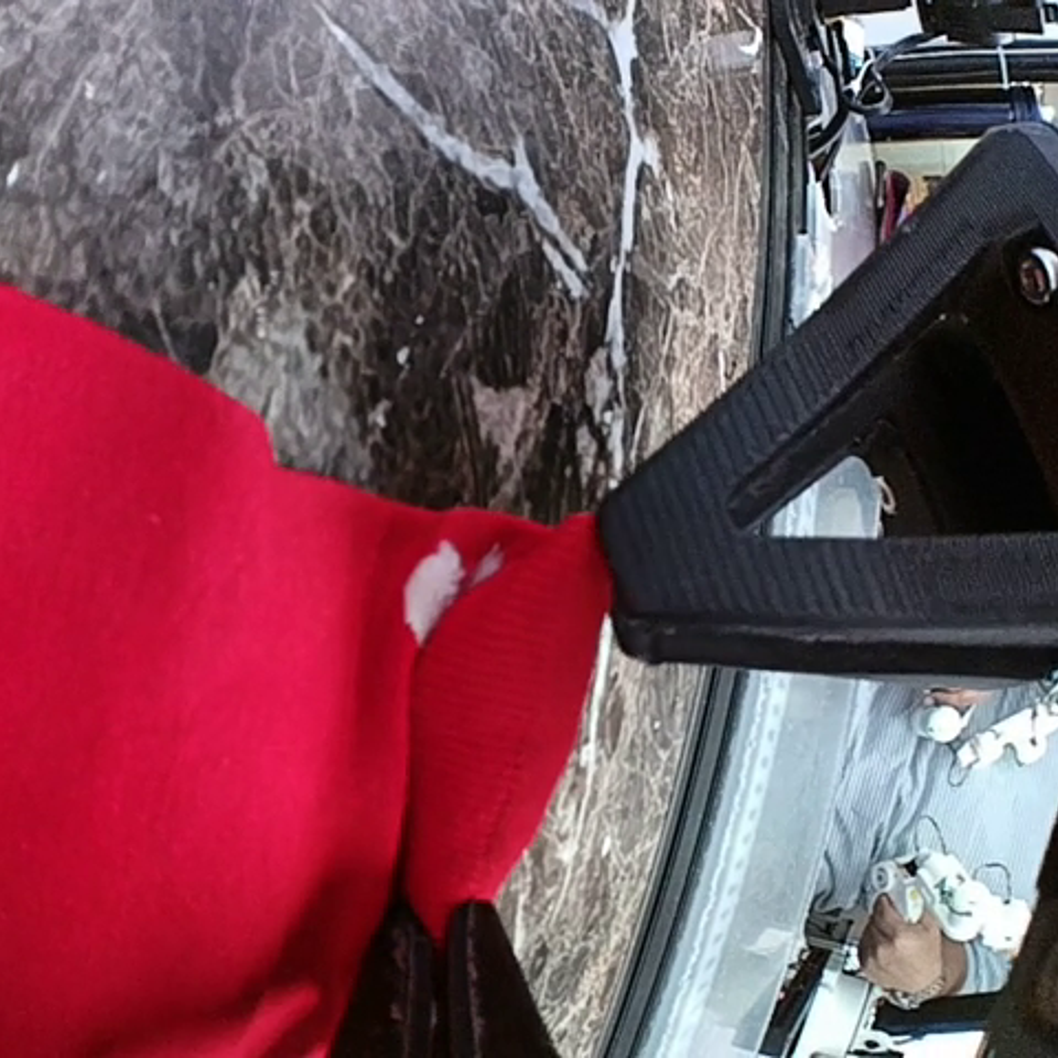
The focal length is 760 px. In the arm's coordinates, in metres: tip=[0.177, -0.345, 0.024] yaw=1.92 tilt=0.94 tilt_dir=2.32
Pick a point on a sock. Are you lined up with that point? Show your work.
Sock: pixel (115, 710)
Where the gripper would land if lowered vertically: (416, 916)
Offset right in the picture ≈ -0.039 m
Offset up in the picture ≈ 0.040 m
Picture right, in the arm's axes = (cos(yaw), sin(yaw)) = (cos(1.92), sin(1.92)) = (-0.342, 0.940)
Picture up, in the arm's axes = (-sin(yaw), cos(yaw)) = (-0.940, -0.342)
Move = offset right · picture right + offset up · picture up = -0.039 · (-0.342, 0.940) + 0.040 · (-0.940, -0.342) = (-0.024, -0.050) m
Goal = tip + move = (0.177, -0.345) + (-0.024, -0.050) = (0.153, -0.395) m
Distance to move = √((-0.024)² + (-0.050)²) = 0.055 m
Lined up (within 0.02 m)? 0.055 ≥ 0.02, so no
